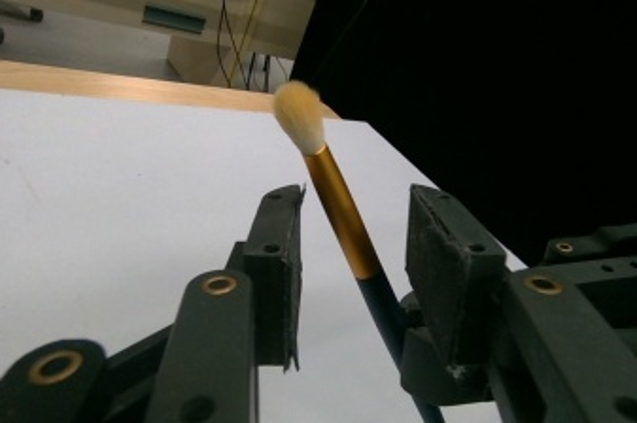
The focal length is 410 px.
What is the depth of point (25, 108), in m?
0.318
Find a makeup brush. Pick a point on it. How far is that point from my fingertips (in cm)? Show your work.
Where the fingertips would meet: at (347, 223), depth: about 11.4 cm
Makeup brush: at (295, 99), depth: about 9.4 cm
Ahead = object depth - fingertip depth = 9.4 - 11.4 = -2.0 cm
Right of the fingertips: about -1.3 cm
Down from the fingertips: about -3.0 cm
Total distance = sqrt(ahead^2 + right^2 + down^2) = sqrt((-2.0)^2 + (-1.3)^2 + (-3.0)^2) = 3.8 cm
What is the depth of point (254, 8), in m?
1.511
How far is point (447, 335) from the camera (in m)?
0.082
